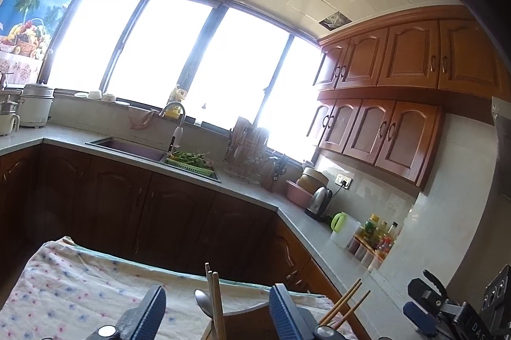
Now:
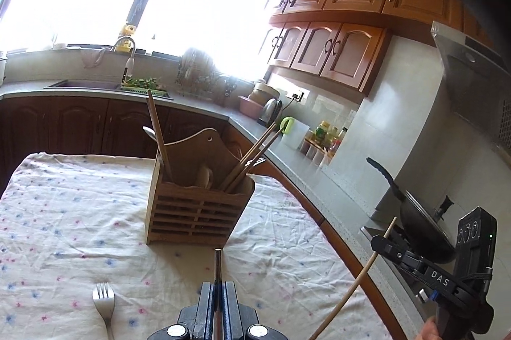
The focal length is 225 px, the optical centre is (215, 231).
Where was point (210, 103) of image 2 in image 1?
[257, 188]
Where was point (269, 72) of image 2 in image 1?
[317, 153]
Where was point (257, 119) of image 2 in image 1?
[304, 209]
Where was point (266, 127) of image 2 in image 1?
[315, 220]
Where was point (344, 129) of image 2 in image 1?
[394, 224]
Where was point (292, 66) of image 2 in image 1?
[345, 151]
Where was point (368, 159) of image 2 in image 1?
[424, 272]
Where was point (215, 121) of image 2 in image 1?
[263, 211]
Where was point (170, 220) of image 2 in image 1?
out of view
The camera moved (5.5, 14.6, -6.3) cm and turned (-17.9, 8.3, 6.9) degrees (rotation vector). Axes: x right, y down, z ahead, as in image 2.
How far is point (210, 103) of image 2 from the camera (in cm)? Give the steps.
In image 1: (257, 188)
Lens distortion: too large to triangulate
Depth ≈ 140.1 cm
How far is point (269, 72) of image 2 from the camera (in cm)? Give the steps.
In image 1: (317, 153)
Lens distortion: too large to triangulate
Depth ≈ 168.3 cm
